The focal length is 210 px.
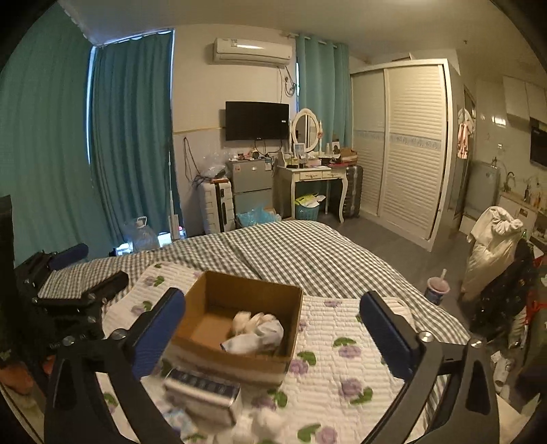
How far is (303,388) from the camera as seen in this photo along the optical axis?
0.305 metres

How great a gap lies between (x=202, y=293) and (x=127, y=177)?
81.48 inches

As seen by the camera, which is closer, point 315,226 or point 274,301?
point 274,301

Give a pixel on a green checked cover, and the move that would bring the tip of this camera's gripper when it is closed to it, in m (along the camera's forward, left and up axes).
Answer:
(301, 253), offset (0.556, -0.095, -0.043)

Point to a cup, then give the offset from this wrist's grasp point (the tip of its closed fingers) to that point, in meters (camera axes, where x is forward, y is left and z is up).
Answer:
(437, 288), offset (0.414, -0.572, -0.171)

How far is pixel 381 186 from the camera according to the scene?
2.368 m

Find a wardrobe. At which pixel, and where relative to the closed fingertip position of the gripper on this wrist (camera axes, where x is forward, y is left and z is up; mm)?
(403, 147), offset (1765, -1462, 952)

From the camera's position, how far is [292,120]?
2242 millimetres

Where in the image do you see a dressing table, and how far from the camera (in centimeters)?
(314, 177), 220.9 centimeters

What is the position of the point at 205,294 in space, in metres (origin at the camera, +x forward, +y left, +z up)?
(0.461, 0.156, -0.154)

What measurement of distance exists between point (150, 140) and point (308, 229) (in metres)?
1.946

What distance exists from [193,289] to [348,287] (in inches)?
15.80

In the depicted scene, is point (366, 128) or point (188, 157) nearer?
point (188, 157)

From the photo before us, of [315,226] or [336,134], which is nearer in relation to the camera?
[315,226]

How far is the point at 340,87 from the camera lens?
225.8cm

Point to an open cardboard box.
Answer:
(294, 307)

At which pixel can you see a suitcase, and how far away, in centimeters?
[215, 208], 190.7 centimeters

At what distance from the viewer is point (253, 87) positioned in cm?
195.9

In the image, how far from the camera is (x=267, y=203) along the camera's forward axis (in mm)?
2172

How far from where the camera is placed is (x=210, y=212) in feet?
6.247

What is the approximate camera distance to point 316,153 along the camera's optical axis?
2.404 metres

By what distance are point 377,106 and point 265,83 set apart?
139.2 centimetres

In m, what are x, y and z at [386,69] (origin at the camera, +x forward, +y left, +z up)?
(1.678, -1.346, 1.895)
